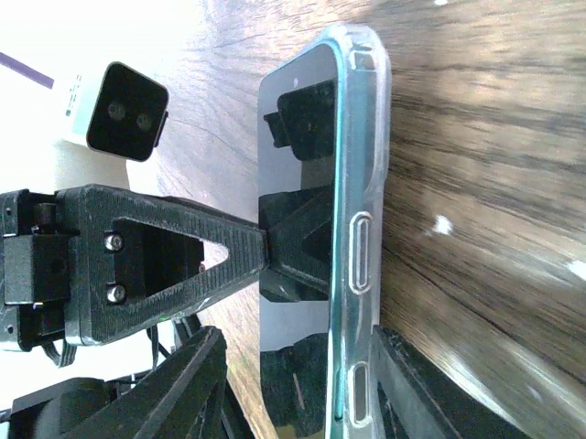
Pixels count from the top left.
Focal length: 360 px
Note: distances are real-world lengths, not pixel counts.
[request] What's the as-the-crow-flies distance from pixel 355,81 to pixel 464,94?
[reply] About 1.1 inches.
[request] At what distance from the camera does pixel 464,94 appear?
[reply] About 3.4 inches.
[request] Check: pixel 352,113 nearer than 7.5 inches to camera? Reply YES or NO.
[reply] YES.
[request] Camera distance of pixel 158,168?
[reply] About 18.5 inches.
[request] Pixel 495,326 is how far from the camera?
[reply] About 3.3 inches.
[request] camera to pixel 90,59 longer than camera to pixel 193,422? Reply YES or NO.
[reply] YES.
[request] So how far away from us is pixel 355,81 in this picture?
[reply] About 3.1 inches.
